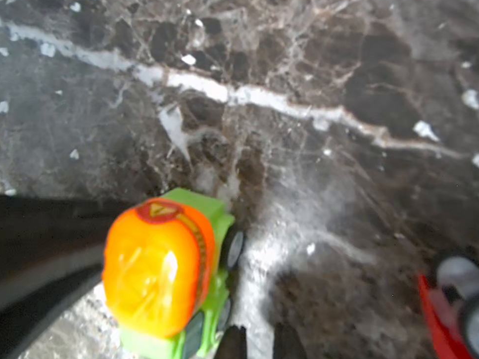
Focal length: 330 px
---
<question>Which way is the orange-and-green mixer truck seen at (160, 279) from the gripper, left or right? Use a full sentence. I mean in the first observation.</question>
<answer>For alignment with the orange-and-green mixer truck seen at (160, 279), the direction of travel is left.</answer>
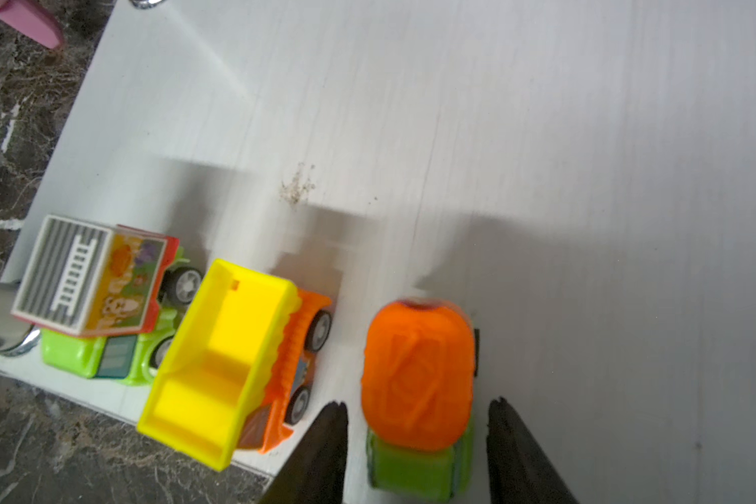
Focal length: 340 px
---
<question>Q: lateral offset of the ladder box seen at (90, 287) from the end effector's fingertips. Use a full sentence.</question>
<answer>The lateral offset of the ladder box seen at (90, 287) from the gripper fingertips is 9.1 centimetres to the left.</answer>
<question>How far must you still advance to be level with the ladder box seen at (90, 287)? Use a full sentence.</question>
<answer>The along-axis distance from the fingertips to the ladder box seen at (90, 287) works out to 1.4 centimetres.</answer>
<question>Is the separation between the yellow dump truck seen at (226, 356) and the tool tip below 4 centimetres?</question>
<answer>no</answer>
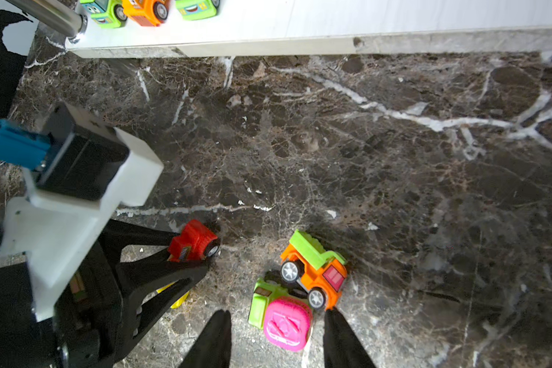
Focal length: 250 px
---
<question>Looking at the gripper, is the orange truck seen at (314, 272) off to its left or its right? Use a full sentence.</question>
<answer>Relative to the end effector, the orange truck seen at (314, 272) falls on the right.</answer>
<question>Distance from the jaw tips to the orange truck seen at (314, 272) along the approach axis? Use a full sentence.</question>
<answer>The orange truck seen at (314, 272) lies ahead of the gripper tips, along the gripper axis, by 5.6 centimetres.</answer>
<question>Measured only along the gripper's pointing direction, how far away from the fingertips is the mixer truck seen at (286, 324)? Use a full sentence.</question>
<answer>Along the gripper's pointing direction, the mixer truck seen at (286, 324) lies ahead of the fingertips by 3.7 centimetres.</answer>
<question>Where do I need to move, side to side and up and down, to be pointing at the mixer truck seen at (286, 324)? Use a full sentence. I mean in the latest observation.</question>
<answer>You point straight at the mixer truck seen at (286, 324) after moving 0.8 centimetres to the right and 5.6 centimetres down.</answer>
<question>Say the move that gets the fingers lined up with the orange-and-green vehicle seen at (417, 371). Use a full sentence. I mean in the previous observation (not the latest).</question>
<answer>For a straight-on approach to the orange-and-green vehicle seen at (417, 371), shift the end effector 0.1 centimetres to the right and 2.8 centimetres up.</answer>
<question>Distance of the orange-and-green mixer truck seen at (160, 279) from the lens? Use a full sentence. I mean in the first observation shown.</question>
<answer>The orange-and-green mixer truck seen at (160, 279) sits 7.8 centimetres from the camera.</answer>
